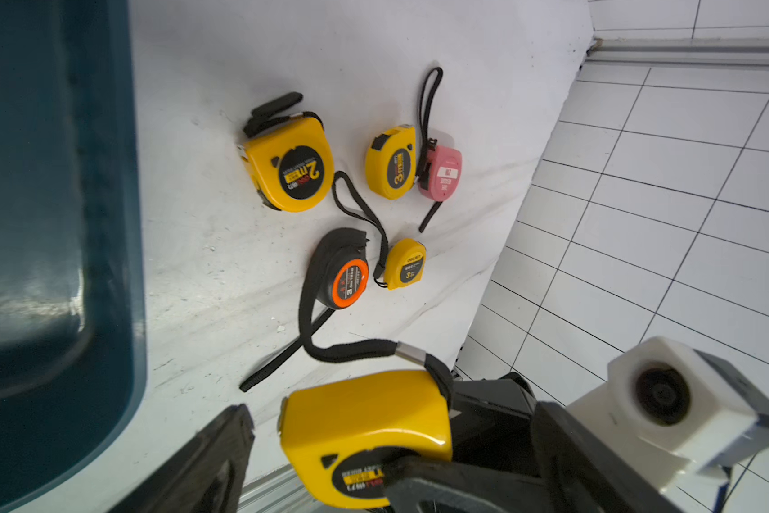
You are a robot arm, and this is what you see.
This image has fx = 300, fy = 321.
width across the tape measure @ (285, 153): 5.8 cm
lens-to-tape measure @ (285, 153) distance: 20.1 cm
